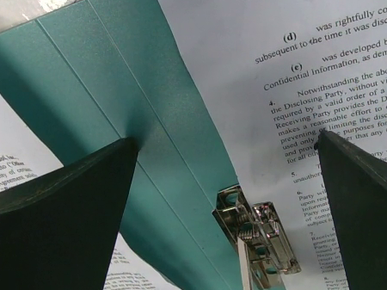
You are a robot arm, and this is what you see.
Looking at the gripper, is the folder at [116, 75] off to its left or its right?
Left
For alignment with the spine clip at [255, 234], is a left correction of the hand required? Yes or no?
No
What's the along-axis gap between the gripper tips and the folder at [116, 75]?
1.0cm
